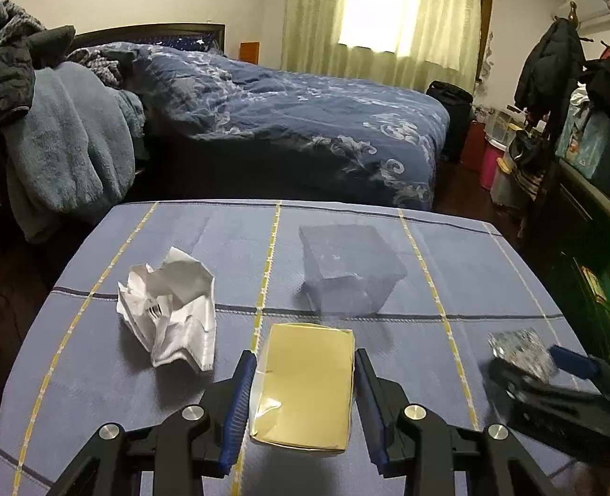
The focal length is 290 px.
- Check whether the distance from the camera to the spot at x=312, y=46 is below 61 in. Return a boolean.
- False
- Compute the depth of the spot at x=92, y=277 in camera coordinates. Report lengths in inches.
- 8.7 in
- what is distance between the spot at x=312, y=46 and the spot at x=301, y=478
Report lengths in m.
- 3.454 m
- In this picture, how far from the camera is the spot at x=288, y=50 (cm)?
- 274.7 cm
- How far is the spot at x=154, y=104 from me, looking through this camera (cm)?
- 54.4 cm
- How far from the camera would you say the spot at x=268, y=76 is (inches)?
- 31.6 in
